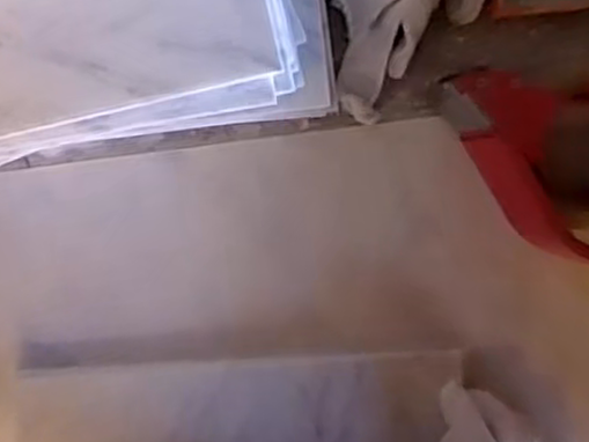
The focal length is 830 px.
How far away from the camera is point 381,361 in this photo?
59.1cm

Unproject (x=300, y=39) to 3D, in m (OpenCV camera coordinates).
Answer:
(0.002, -0.109, 0.493)

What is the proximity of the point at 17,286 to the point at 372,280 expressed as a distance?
0.248 m

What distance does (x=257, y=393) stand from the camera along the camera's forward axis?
0.571m

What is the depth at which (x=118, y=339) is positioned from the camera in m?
0.577

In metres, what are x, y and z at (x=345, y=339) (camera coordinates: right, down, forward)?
(0.032, 0.080, 0.588)

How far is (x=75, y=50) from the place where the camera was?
15.82 inches

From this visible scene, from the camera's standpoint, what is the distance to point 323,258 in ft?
1.907

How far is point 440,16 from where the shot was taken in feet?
1.914

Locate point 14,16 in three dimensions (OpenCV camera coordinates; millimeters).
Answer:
(-142, -103, 396)

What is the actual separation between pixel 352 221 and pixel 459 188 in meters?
0.076

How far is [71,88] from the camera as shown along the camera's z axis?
40.4 cm

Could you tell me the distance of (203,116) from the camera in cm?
41.8

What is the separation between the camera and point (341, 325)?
1.925ft

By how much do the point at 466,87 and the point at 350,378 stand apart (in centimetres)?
20.4
